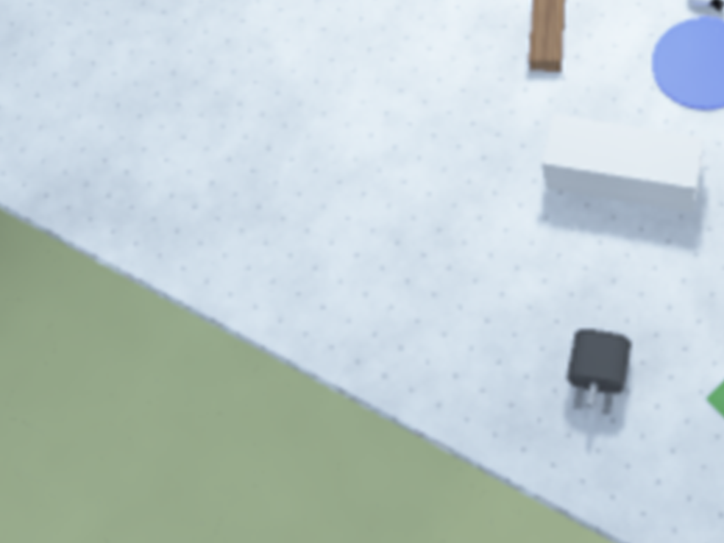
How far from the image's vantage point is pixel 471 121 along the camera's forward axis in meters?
0.909

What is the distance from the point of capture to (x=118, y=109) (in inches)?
39.18

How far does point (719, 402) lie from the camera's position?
2.540 feet

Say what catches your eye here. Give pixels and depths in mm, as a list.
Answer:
- block (547, 26): 903 mm
- coaster (705, 62): 871 mm

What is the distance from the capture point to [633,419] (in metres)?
0.787
